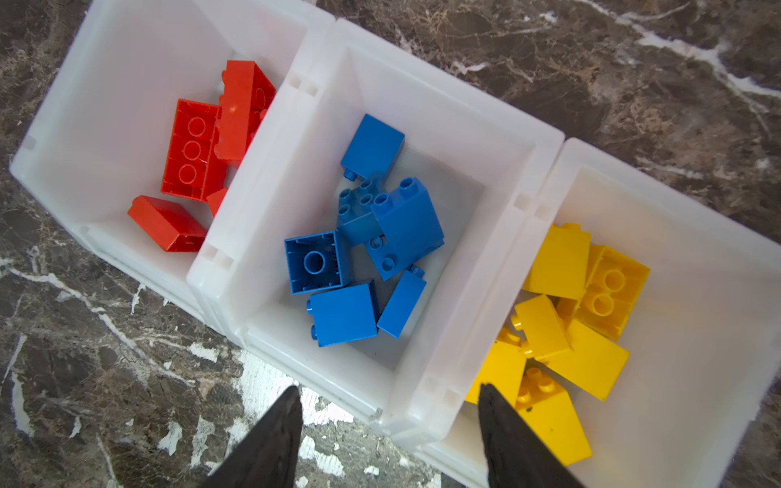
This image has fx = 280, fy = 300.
Give me the fingertip distance to the yellow brick at (557, 275).
0.13m

From the hand camera, give the small blue square brick at (318, 253)'s vertical offset from the gripper centerline.
up 0.01m

How far ahead of the fingertips, along the approach axis, is the small blue square brick at (318, 253)?
0.08m

